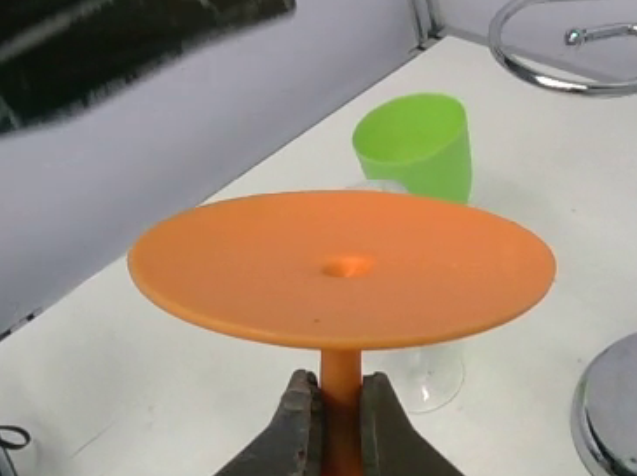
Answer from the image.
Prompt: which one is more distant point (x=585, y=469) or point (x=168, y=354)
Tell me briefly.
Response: point (x=168, y=354)

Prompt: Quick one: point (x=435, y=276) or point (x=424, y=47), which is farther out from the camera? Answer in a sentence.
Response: I'd go with point (x=424, y=47).

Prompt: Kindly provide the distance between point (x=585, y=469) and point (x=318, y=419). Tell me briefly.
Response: Just about 38.8 centimetres.

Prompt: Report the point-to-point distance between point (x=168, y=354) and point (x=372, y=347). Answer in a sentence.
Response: I get 56.6 centimetres.

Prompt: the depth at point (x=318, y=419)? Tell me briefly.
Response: About 11.3 centimetres.

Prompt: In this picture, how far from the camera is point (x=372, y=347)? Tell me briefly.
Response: Around 9.5 centimetres.

